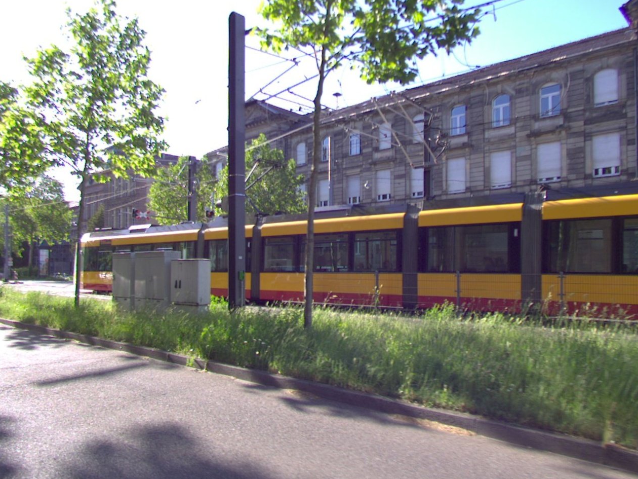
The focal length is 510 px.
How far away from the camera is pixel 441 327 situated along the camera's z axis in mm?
7613

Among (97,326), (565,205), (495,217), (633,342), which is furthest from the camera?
(495,217)

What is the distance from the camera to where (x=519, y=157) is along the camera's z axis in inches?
1425

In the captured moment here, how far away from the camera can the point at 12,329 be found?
10.3 m

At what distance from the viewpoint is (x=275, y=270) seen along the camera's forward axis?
18.1m

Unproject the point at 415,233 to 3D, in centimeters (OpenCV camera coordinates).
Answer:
(280, -16, 1464)

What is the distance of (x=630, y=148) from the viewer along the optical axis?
31.6 meters

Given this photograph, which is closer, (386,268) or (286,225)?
(386,268)

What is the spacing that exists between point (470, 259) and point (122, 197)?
68587mm

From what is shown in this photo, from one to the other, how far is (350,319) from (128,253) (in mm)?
7940

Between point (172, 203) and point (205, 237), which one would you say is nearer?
point (205, 237)

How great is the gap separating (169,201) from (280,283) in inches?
1397

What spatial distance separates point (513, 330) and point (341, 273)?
9257 millimetres

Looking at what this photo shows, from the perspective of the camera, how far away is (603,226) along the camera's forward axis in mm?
11448

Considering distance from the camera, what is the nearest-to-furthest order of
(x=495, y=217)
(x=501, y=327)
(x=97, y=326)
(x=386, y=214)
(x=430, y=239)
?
(x=501, y=327) < (x=97, y=326) < (x=495, y=217) < (x=430, y=239) < (x=386, y=214)

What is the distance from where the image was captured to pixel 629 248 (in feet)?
36.6

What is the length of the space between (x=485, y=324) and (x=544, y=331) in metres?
1.08

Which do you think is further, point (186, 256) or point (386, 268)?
point (386, 268)

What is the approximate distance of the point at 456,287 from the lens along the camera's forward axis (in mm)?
13623

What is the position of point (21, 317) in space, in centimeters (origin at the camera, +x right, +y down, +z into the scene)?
(-715, 182, 1217)

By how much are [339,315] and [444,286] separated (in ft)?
20.6

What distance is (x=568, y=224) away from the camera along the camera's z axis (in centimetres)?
1183

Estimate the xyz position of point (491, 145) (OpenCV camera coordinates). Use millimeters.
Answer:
(12914, -6817, 37842)
